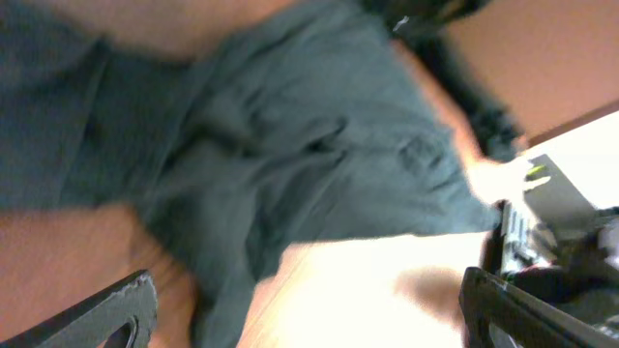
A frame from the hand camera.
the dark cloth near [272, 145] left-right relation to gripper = left
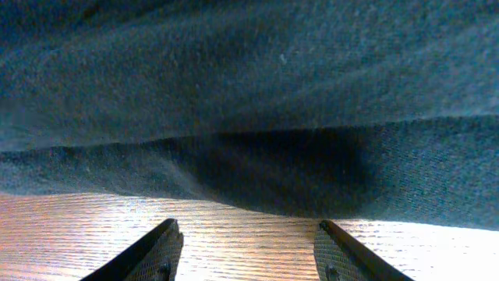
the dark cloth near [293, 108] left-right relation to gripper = right
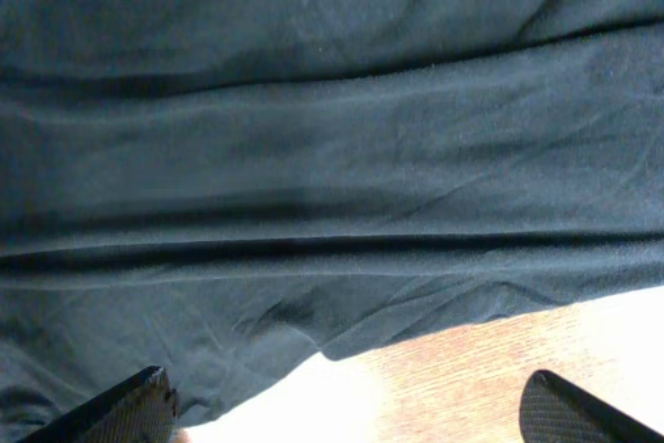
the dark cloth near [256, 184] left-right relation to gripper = left
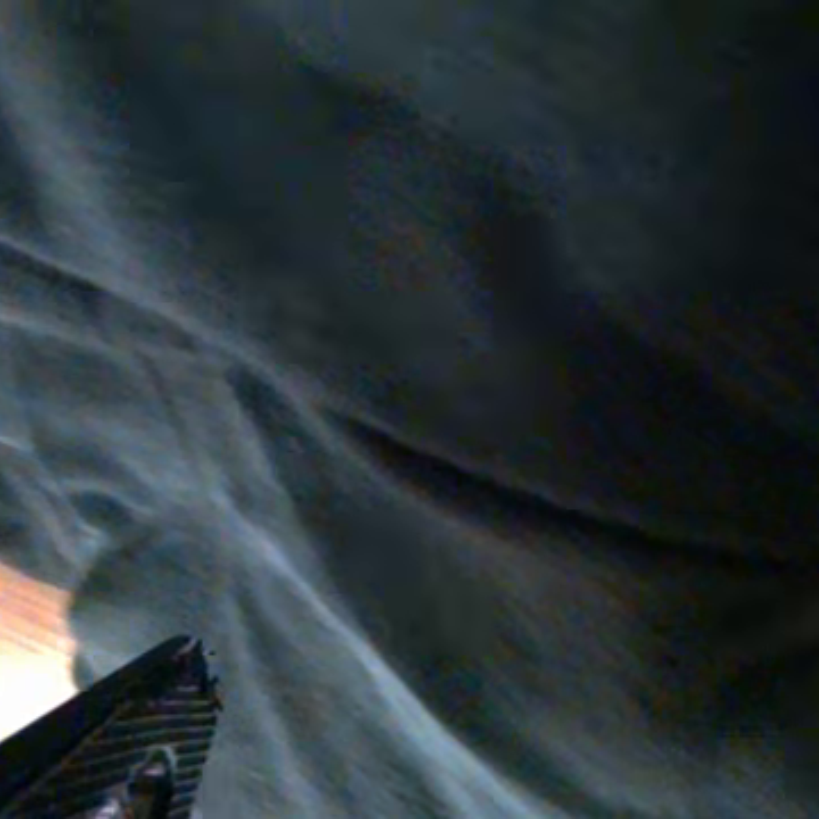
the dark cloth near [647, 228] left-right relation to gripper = right
